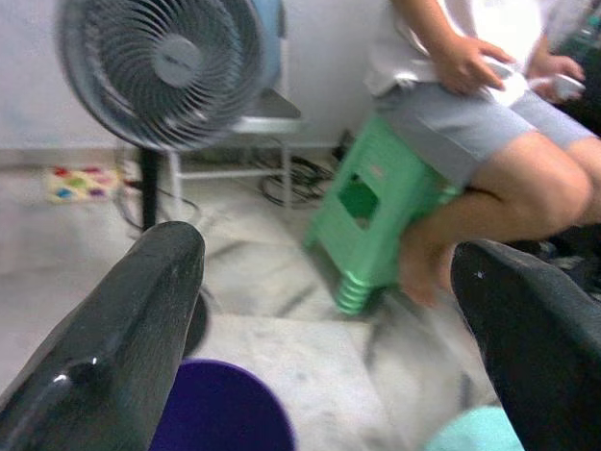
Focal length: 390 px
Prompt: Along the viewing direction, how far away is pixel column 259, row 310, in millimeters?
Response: 1056 mm

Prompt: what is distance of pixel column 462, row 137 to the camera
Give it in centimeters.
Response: 76.1 cm

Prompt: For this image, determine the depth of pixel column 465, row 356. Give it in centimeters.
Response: 114.8 cm

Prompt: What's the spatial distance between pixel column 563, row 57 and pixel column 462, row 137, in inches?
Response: 16.6 in

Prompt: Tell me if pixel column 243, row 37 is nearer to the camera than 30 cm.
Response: no

